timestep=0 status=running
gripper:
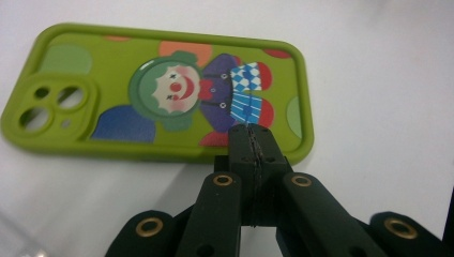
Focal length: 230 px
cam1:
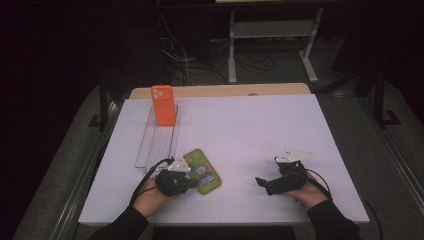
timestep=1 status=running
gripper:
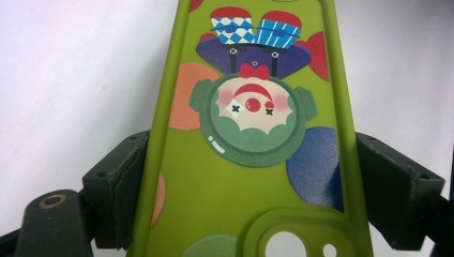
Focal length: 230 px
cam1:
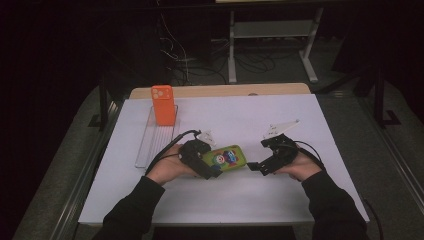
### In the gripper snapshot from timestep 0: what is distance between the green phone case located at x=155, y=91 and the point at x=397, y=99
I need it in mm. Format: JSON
{"estimate_mm": 149}

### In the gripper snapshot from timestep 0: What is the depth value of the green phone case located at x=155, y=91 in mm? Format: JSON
{"estimate_mm": 121}

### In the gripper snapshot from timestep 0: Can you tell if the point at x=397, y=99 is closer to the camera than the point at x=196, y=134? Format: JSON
{"estimate": false}

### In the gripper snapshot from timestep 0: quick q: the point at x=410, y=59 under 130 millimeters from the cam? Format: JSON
{"estimate": false}

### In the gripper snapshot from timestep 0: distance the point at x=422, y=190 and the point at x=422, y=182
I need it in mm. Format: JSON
{"estimate_mm": 5}

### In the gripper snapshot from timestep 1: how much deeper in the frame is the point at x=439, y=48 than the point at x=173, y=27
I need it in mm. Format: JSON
{"estimate_mm": 116}

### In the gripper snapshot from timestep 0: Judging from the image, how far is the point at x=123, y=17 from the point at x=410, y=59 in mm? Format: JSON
{"estimate_mm": 200}

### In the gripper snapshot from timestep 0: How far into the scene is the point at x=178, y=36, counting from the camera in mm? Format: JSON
{"estimate_mm": 136}

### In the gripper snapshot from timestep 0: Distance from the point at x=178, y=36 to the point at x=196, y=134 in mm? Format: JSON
{"estimate_mm": 63}

